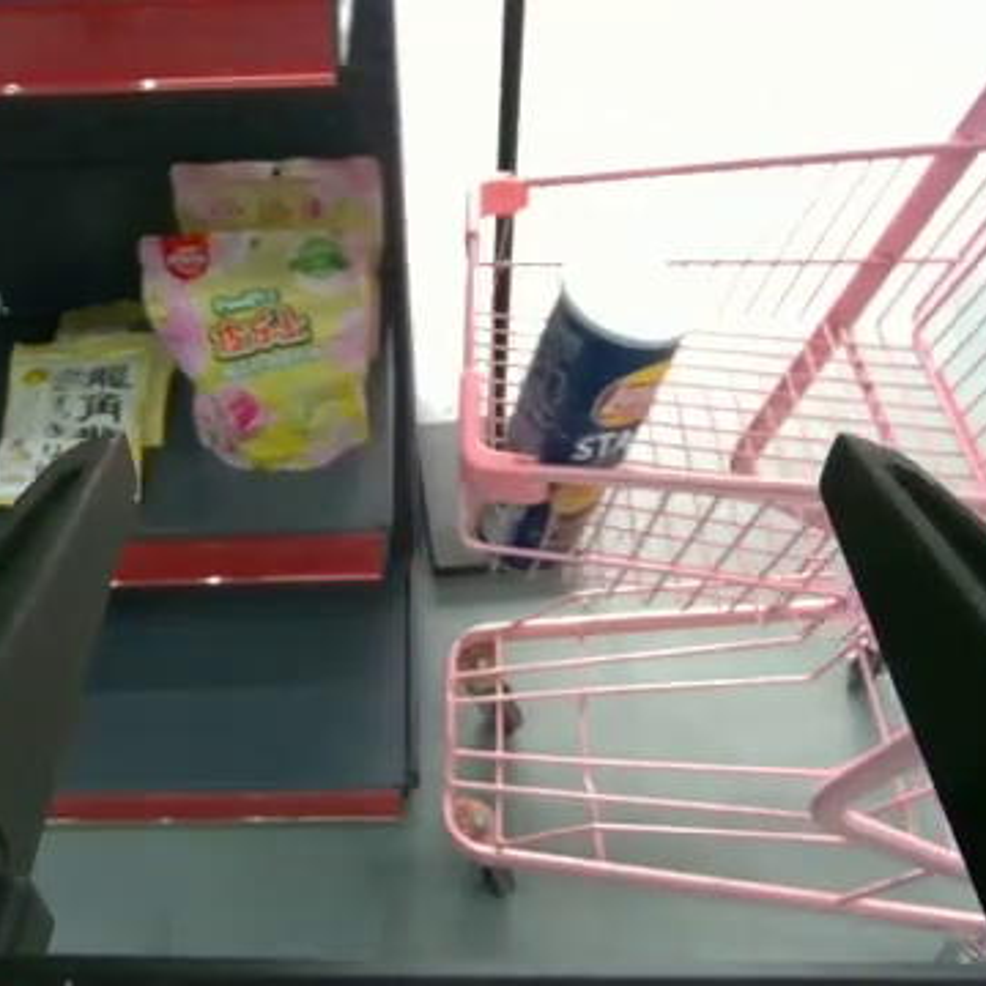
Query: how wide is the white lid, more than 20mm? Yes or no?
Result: yes
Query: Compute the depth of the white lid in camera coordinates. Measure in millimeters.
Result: 425mm
